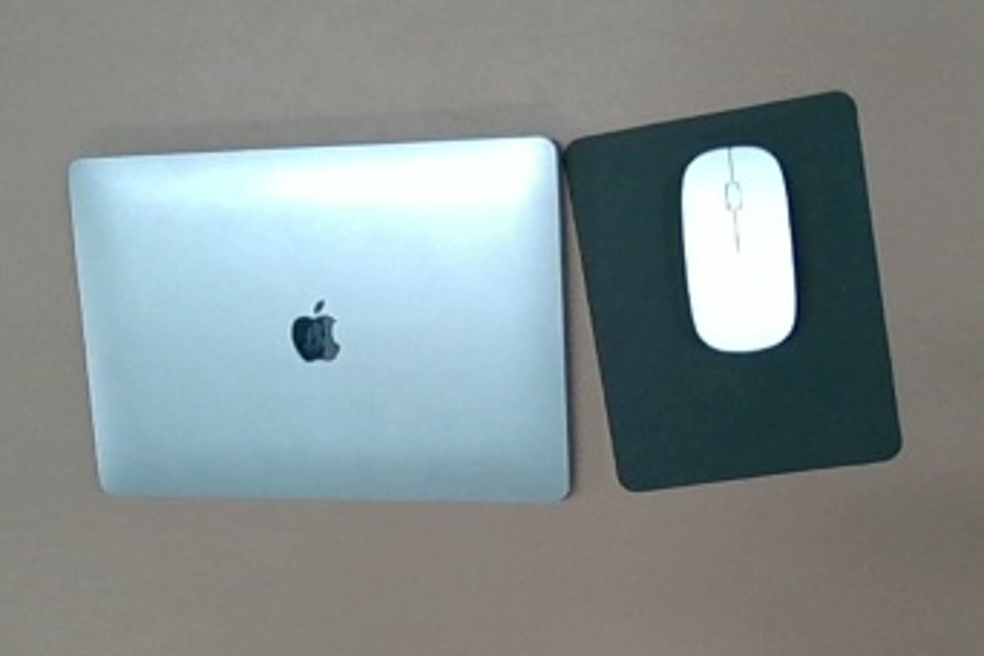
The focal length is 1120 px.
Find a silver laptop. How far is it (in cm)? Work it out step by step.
Location: (323, 323)
Edges: (312, 147), (327, 495)
Apparent size = √((327 − 312)² + (495 − 147)²) = 348 px
Real size ≈ 20.9 cm
Depth = focal length × real size ÷ apparent size = 1120 × 20.9 ÷ 348 = 67.3 cm
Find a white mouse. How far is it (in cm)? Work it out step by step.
Location: (738, 240)
Edges: (731, 147), (745, 351)
Apparent size = √((745 − 731)² + (351 − 147)²) = 204 px
Real size ≈ 11.2 cm
Depth = focal length × real size ÷ apparent size = 1120 × 11.2 ÷ 204 = 61.5 cm
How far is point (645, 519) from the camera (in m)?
0.661
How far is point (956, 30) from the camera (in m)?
0.596
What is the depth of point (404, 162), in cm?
64.1
